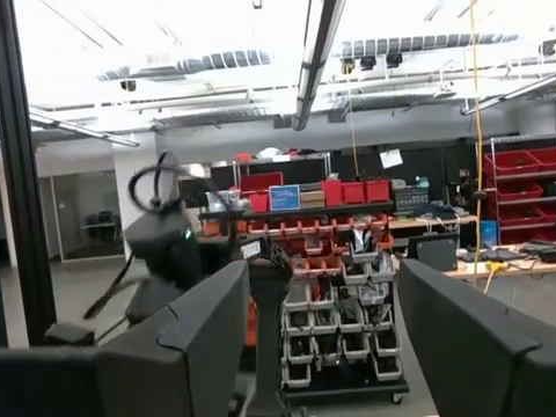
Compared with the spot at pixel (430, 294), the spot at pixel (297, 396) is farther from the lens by 2.21m.
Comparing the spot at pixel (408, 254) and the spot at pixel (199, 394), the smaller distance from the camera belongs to the spot at pixel (199, 394).
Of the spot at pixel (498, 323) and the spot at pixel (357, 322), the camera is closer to the spot at pixel (498, 323).
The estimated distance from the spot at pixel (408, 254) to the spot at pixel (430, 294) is 2.47m.
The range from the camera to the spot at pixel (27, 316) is 0.61m.
